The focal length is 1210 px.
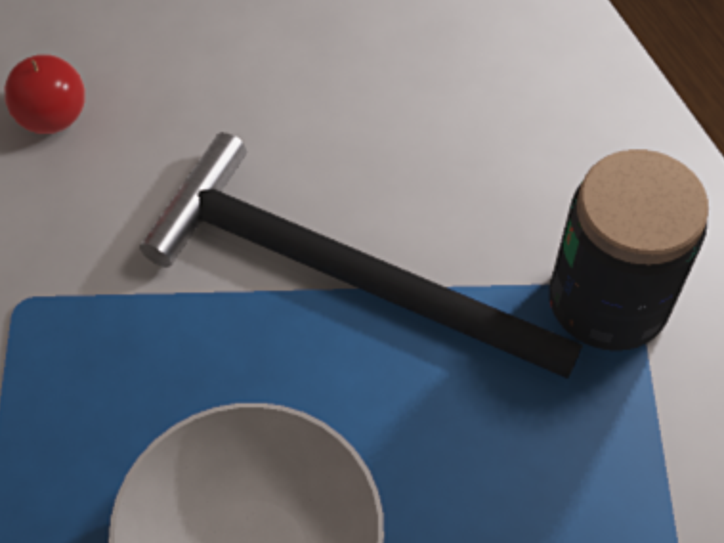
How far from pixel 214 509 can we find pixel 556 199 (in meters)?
0.34

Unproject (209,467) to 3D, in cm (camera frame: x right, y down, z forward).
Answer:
(-9.9, 12.6, 77.6)

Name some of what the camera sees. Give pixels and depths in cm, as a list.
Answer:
- bowl (247, 534): 76.7 cm
- hammer (339, 260): 85.0 cm
- jar (627, 249): 73.5 cm

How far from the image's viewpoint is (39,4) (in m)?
1.01

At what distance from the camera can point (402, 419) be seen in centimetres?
81.3

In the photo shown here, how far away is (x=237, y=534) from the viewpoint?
76.7 cm

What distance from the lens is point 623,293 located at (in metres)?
0.77

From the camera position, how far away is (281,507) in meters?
0.78

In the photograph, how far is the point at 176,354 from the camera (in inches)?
33.02

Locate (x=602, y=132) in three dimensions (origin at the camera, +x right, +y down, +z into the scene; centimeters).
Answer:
(18.4, -10.6, 94.1)

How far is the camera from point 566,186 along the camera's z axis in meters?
0.92

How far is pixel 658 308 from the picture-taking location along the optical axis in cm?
79.2
